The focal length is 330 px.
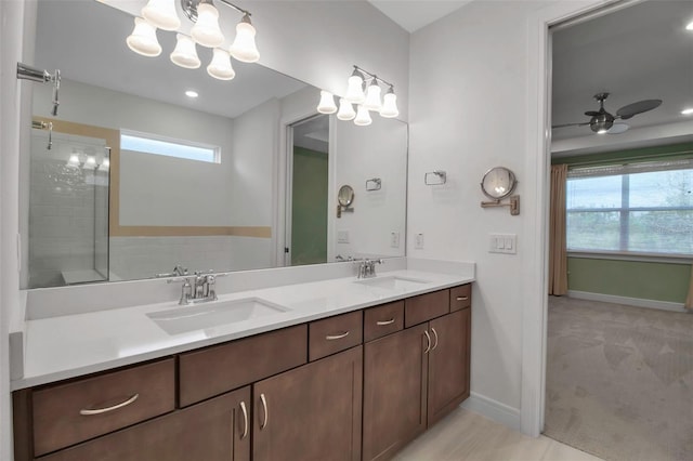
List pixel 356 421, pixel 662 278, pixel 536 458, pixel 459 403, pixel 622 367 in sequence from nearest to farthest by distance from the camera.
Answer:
1. pixel 356 421
2. pixel 536 458
3. pixel 459 403
4. pixel 622 367
5. pixel 662 278

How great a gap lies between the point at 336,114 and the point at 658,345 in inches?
155

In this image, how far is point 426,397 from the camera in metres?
1.75

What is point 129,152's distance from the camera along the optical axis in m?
1.31

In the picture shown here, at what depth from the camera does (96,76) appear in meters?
1.22

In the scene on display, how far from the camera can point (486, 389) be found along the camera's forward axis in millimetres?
2059

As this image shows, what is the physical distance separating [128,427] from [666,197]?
6.39 meters

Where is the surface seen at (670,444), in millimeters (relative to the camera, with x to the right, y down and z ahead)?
(1774, 1170, 1778)

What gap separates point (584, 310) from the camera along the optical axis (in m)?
4.65

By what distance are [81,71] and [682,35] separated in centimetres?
381

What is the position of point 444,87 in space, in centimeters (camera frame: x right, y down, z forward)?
(69, -102, 230)

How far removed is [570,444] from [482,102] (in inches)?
81.0

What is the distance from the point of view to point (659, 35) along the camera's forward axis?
244 cm

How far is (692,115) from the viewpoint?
13.2 feet

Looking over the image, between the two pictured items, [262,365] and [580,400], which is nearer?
[262,365]

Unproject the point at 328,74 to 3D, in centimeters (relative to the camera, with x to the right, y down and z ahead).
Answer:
(-11, -96, 199)

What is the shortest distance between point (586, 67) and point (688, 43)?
64cm

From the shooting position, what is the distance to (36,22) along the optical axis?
1098mm

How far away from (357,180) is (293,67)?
84cm

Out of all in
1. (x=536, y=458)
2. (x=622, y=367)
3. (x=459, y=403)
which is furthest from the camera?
(x=622, y=367)

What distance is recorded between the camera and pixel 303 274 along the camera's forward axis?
1887mm

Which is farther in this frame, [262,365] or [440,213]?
[440,213]

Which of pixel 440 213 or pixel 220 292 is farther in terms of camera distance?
pixel 440 213
